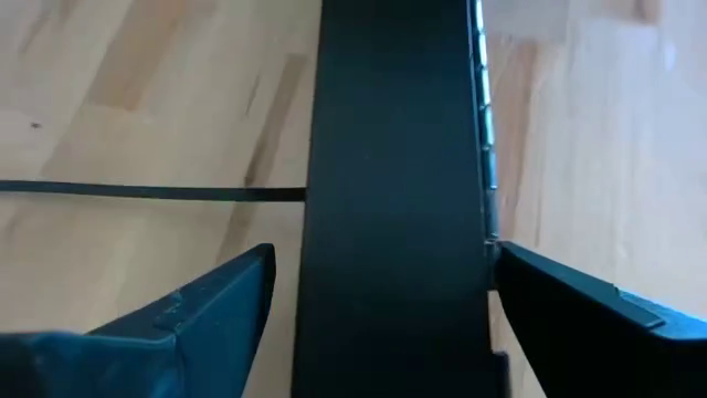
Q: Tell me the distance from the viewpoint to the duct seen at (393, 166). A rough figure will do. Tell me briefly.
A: About 11cm from the camera.
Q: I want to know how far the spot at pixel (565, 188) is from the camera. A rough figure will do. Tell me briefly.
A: That's 15cm.
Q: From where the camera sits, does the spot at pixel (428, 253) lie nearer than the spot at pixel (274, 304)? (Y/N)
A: Y
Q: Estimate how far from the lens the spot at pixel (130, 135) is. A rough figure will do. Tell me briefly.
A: It's roughly 17cm from the lens.
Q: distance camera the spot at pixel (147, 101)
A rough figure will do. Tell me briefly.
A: Depth: 17cm.
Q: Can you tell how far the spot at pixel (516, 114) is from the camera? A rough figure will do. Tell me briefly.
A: The camera is 17cm from the spot at pixel (516, 114).
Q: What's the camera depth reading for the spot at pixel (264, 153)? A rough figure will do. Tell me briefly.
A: 16cm or so.
